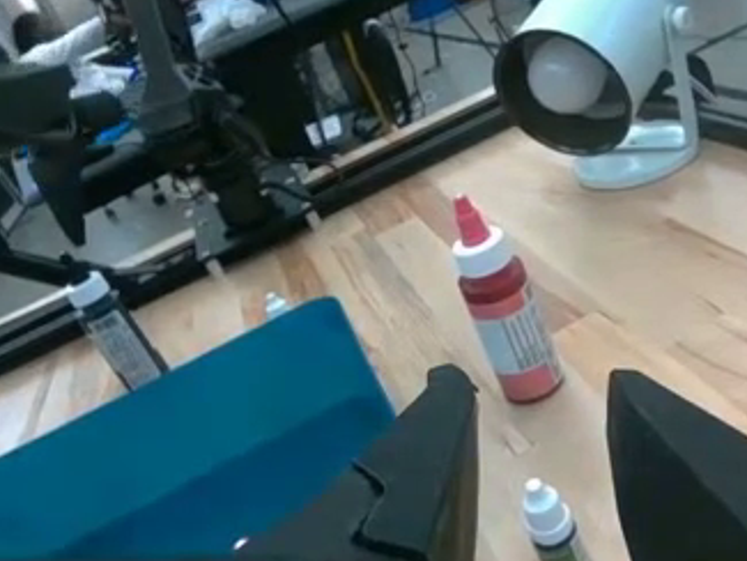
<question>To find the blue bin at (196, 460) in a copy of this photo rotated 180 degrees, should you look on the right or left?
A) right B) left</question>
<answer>A</answer>
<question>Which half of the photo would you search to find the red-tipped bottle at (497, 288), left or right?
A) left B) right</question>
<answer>B</answer>
